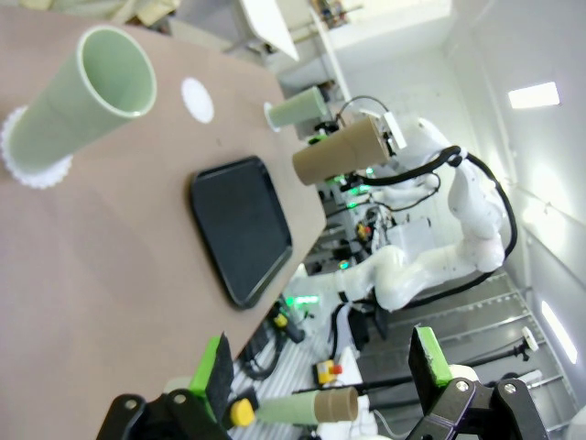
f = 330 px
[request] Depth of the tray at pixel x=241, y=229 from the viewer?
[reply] 65.2 centimetres.
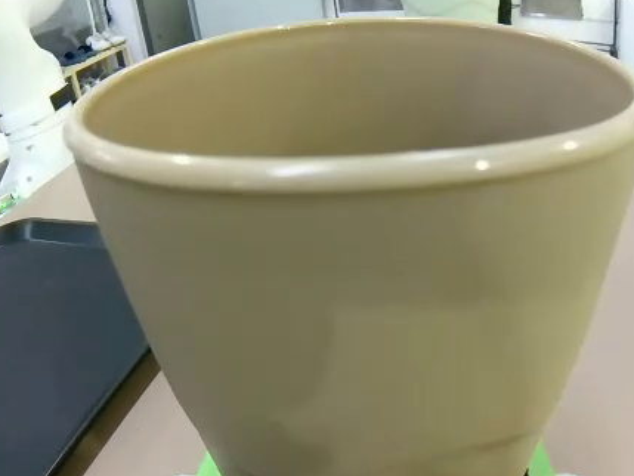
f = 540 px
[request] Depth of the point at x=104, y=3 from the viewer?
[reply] 358.5 centimetres.
